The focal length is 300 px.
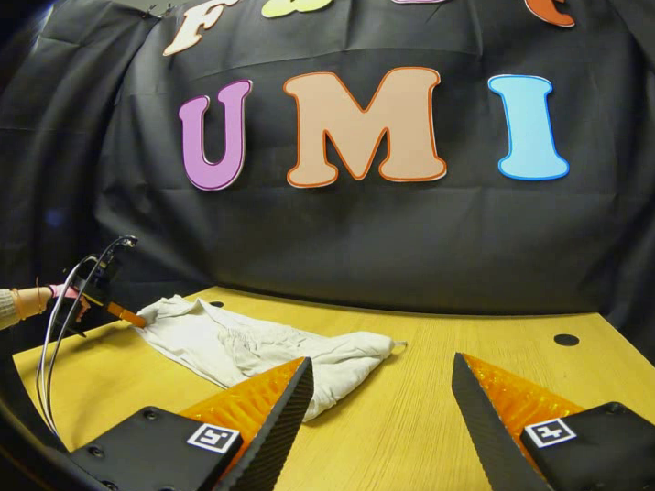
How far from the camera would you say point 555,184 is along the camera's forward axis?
18.52 inches

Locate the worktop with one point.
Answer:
(398, 469)

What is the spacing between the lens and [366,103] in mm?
590

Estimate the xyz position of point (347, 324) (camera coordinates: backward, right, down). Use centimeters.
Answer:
(-65.7, 4.3, 21.0)

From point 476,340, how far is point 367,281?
0.995 feet

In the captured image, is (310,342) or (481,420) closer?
(481,420)

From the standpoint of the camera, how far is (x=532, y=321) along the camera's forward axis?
52.6 cm

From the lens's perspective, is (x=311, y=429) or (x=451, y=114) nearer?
(x=311, y=429)

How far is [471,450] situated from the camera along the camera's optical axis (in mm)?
229

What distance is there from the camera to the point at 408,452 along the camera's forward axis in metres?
0.251

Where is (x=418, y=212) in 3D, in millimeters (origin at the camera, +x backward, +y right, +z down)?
(-615, 198, -84)

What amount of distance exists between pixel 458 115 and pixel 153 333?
0.921 m

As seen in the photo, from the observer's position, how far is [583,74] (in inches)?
14.35

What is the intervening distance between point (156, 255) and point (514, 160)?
44.75 inches

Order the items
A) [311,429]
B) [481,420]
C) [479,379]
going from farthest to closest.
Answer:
[311,429] > [479,379] > [481,420]

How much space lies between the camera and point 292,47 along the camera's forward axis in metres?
0.612

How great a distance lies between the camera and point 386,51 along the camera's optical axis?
1.790ft

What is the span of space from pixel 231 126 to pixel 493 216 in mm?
700
